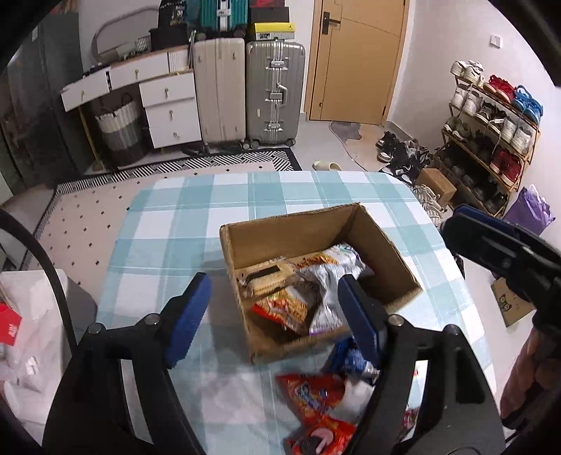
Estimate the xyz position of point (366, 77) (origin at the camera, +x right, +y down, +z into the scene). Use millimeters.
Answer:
(986, -1545, 1793)

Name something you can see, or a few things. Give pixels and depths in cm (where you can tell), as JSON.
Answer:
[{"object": "open cardboard box", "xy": [309, 228], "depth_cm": 33.8}, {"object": "white bin", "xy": [25, 315]}, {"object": "shoe rack", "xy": [491, 133]}, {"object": "cracker packet", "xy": [267, 277]}]

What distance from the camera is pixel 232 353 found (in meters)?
0.276

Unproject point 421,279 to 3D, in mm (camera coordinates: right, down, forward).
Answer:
(307, 124, 363)

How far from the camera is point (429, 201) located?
1.283 meters

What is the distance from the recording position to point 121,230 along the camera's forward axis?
422 millimetres

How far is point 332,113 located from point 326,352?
2.389 meters

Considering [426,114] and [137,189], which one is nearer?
[137,189]

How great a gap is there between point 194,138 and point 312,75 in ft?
4.241

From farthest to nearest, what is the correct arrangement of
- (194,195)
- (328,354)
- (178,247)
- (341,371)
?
1. (194,195)
2. (178,247)
3. (328,354)
4. (341,371)

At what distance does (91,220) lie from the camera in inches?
43.83

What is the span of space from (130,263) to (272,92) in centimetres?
140.0

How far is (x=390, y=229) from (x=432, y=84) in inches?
87.97

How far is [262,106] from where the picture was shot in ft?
4.558

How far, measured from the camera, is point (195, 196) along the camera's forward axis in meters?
0.511

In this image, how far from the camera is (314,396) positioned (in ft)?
0.667

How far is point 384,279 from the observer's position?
29.5 cm

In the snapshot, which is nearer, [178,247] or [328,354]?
[328,354]
